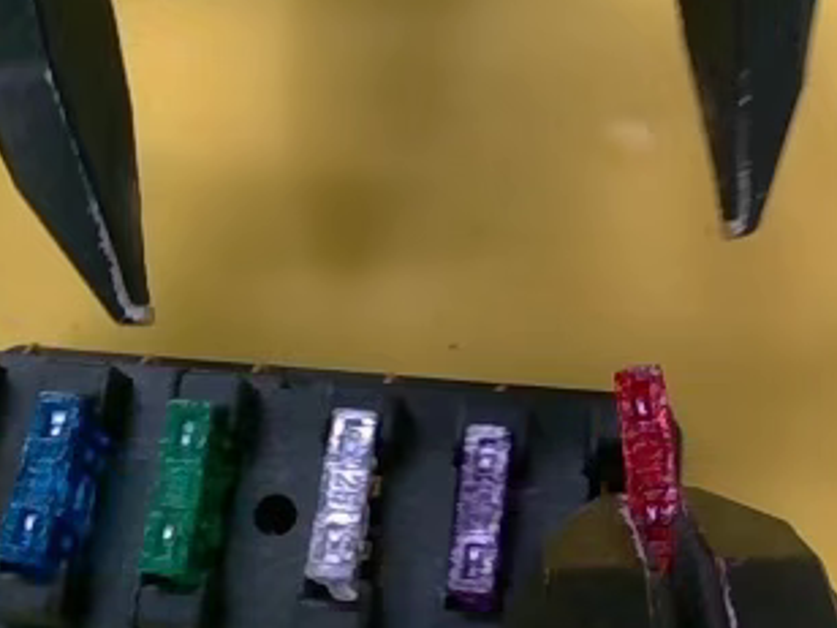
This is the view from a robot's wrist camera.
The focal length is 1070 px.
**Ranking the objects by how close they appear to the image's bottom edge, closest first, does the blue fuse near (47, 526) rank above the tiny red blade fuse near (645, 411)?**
Yes

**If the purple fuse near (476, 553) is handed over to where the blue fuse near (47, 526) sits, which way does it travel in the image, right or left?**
Left

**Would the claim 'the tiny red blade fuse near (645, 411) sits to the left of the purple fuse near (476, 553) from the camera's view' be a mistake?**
Yes

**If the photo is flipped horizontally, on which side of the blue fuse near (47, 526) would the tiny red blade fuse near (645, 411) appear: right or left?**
Left

